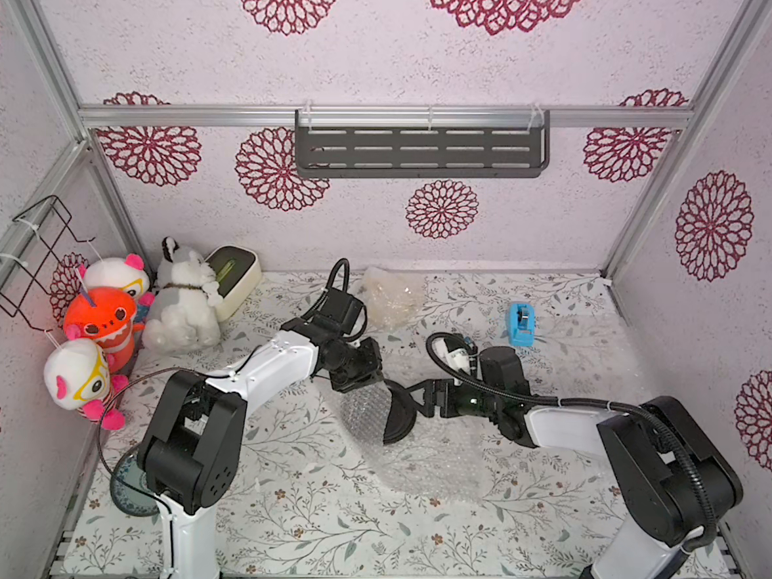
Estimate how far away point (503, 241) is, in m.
1.22
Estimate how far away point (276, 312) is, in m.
1.17
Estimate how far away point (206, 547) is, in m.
0.62
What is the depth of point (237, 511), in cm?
86.6
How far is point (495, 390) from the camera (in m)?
0.72
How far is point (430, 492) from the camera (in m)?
0.88
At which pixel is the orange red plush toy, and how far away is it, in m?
(103, 316), 0.907 m
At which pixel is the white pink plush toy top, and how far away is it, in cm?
(128, 273), 96.0 cm
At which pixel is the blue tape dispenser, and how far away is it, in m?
(522, 318), 1.105 m
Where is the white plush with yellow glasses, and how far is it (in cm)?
(77, 371), 81.9 cm
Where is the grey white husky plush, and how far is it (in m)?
(184, 316), 1.003 m
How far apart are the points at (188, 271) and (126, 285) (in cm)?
12.1
